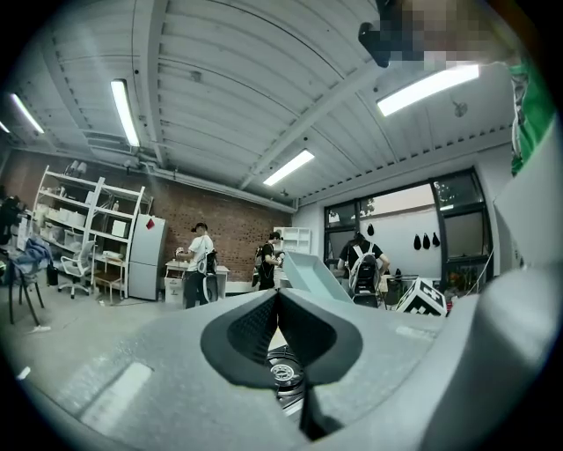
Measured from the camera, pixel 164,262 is 2.37 m away.
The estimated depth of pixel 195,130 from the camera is 1.72 m.
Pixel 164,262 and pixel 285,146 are 3.39 m apart.
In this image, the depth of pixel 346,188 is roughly 2.99 m.
